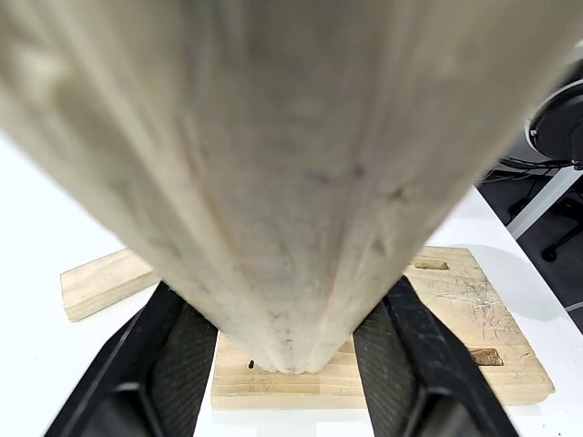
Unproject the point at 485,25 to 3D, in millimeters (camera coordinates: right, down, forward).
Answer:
(20, -22, 29)

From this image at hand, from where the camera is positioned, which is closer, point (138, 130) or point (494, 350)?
point (138, 130)

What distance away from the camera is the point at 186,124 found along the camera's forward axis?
34 mm

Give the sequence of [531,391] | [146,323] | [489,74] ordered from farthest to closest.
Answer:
[531,391], [146,323], [489,74]

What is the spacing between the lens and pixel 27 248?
22.9 centimetres

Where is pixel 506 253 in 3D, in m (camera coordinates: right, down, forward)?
(0.252, 0.017, 0.325)

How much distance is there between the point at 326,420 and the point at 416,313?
155 mm

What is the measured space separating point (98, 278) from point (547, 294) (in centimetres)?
42.4

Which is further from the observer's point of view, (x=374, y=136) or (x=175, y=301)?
(x=175, y=301)

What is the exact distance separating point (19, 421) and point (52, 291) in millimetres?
89

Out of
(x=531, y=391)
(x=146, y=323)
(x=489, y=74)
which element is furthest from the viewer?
(x=531, y=391)

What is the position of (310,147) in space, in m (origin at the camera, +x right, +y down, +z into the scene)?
(0.002, -0.012, 0.036)

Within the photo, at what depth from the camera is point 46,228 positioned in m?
0.245

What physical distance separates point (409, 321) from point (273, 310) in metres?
0.030

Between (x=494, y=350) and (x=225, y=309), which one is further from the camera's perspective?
(x=494, y=350)

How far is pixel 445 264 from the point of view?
0.253 meters

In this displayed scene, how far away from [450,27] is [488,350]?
0.235 metres

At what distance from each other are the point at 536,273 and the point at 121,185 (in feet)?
1.330

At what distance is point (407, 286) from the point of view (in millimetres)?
69

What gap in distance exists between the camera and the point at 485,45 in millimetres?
30

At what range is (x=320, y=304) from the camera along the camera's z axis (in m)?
0.062

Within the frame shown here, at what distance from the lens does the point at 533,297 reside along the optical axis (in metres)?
0.285

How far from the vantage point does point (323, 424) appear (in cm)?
17.8
